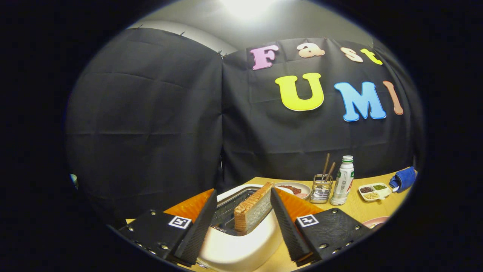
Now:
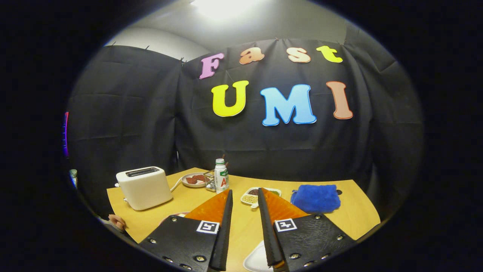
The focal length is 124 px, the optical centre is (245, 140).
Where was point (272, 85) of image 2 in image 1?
[343, 81]
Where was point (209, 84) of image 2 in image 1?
[270, 75]
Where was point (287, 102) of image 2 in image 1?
[362, 97]
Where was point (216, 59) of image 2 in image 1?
[270, 51]
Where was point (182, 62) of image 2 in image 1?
[220, 55]
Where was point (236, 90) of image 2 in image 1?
[309, 82]
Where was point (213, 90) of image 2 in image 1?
[277, 81]
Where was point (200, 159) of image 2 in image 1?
[266, 166]
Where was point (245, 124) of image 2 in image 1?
[324, 120]
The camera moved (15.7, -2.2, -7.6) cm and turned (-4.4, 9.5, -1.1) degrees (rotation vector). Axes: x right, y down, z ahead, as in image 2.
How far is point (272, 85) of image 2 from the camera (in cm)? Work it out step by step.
Same point in image 1: (343, 81)
Lens distortion: too large to triangulate
Depth ≈ 31.2 cm
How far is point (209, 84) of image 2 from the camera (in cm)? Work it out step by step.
Same point in image 1: (270, 75)
Lens distortion: too large to triangulate
Depth ≈ 39.2 cm
